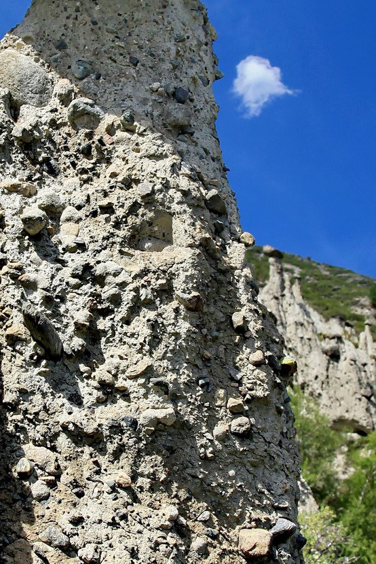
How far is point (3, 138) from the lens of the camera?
172 inches

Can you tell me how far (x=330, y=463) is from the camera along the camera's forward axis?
2165 cm

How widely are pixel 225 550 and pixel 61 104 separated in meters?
2.29

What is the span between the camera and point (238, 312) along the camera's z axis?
4.23 meters

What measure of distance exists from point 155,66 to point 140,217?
103 cm

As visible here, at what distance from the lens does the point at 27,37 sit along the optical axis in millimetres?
4792

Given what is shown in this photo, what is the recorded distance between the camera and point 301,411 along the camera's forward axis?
22.2 m

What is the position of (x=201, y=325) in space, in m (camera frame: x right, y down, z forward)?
(0.06, 0.19, 4.06)

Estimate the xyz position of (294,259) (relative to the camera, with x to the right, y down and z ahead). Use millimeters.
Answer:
(7801, -1707, 65438)

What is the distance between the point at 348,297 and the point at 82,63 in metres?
51.7

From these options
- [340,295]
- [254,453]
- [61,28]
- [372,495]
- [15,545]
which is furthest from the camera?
[340,295]

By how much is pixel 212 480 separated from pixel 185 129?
1.80 m

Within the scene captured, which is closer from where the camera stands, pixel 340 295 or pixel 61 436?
pixel 61 436

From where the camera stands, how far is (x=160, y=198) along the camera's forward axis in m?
4.18

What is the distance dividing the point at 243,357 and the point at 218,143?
50.2 inches

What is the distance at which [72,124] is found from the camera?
176 inches

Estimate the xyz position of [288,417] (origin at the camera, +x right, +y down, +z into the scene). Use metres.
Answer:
(0.47, 0.63, 4.25)

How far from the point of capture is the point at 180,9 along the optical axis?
495cm

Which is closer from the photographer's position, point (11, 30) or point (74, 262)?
point (74, 262)

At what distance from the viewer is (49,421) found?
367 centimetres

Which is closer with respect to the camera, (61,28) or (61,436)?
(61,436)

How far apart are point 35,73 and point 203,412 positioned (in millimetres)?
2012

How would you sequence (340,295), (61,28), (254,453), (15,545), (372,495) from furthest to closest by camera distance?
(340,295), (372,495), (61,28), (254,453), (15,545)
